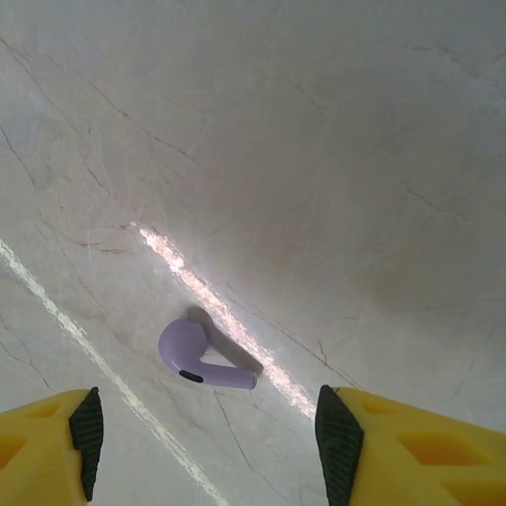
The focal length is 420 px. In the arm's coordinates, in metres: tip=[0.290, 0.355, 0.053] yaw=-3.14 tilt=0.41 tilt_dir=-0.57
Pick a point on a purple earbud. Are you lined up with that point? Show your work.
Purple earbud: at (183, 343)
Going straight down, the gripper lands at: (251, 336)
Error right in the picture ≈ -0.020 m
Error up in the picture ≈ -0.002 m
Picture right, in the arm's axes = (cos(yaw), sin(yaw)) = (cos(-3.14), sin(-3.14)) = (-1.000, -0.002)
Picture up, in the arm's axes = (-sin(yaw), cos(yaw)) = (0.002, -1.000)
Move = error right × picture right + error up × picture up = -0.020 × (-1.000, -0.002) + (-0.002) × (0.002, -1.000) = (0.020, 0.002) m
New position = tip + move = (0.290, 0.355) + (0.020, 0.002) = (0.310, 0.357) m
Length of the move = √(0.020² + 0.002²) = 0.02010 m
Lined up (within 0.02 m)? 0.02010 ≥ 0.02, so no
